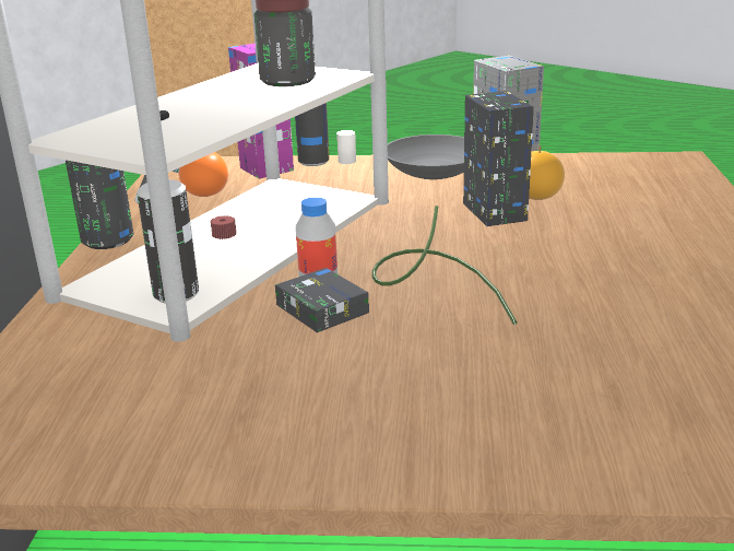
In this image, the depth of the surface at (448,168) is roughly 1.323 metres.
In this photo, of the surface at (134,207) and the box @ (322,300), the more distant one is the surface at (134,207).
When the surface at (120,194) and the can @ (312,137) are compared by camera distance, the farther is the can @ (312,137).
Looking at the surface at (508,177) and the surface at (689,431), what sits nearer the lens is the surface at (689,431).
